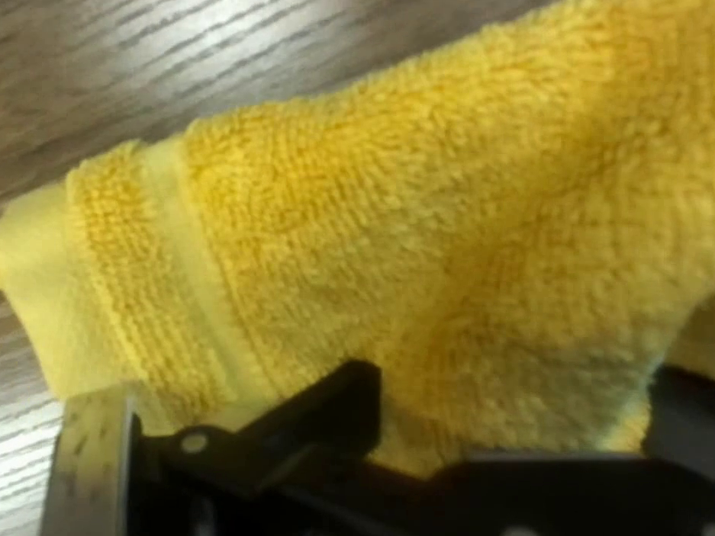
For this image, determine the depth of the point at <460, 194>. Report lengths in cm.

12.3 cm from the camera.

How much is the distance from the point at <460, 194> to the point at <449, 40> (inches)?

They're about 1.5 in apart.

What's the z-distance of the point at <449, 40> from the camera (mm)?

Its depth is about 129 mm.

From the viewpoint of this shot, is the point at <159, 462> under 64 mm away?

no

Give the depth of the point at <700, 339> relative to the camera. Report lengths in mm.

Roughly 121 mm.

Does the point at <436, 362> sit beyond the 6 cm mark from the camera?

yes

